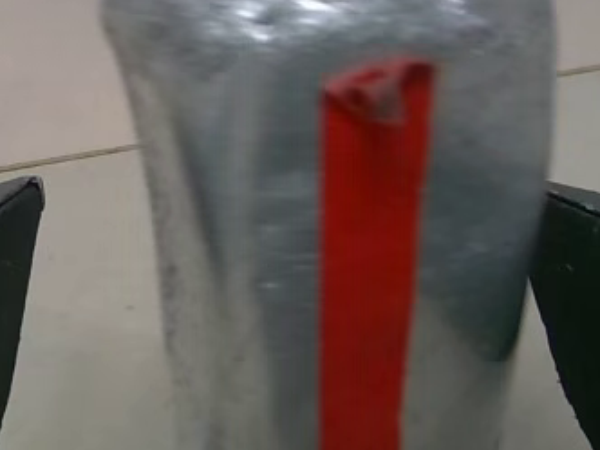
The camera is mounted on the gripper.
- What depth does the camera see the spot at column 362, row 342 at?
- 69 mm
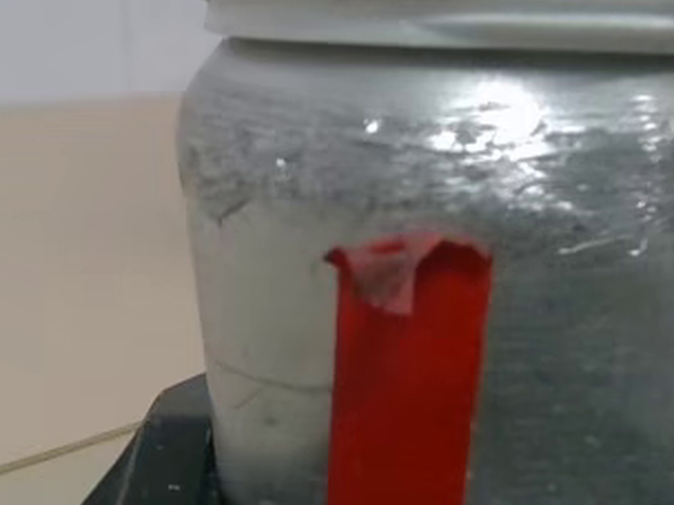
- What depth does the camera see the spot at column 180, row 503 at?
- 66 mm
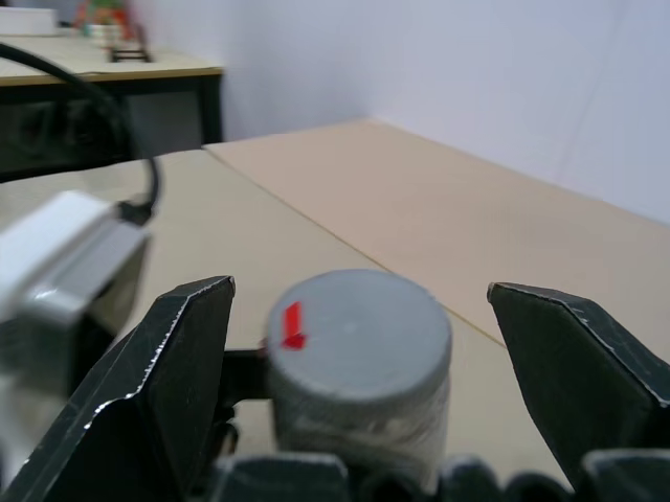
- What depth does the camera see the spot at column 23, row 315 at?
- 102 mm
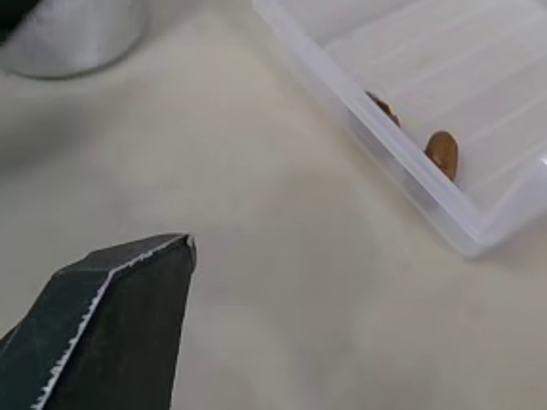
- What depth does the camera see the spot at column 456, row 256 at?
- 190 mm
